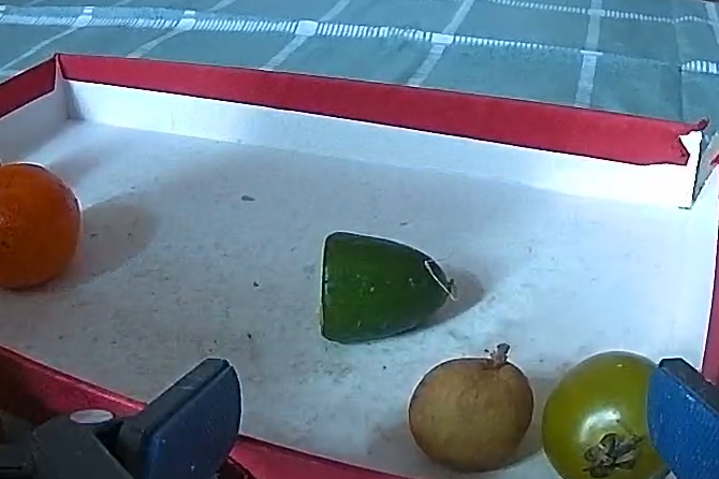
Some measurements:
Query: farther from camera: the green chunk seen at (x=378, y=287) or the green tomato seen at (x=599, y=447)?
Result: green chunk
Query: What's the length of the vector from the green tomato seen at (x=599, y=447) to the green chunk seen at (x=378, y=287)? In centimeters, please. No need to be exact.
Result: 8
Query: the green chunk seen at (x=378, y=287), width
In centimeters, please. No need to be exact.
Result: 4
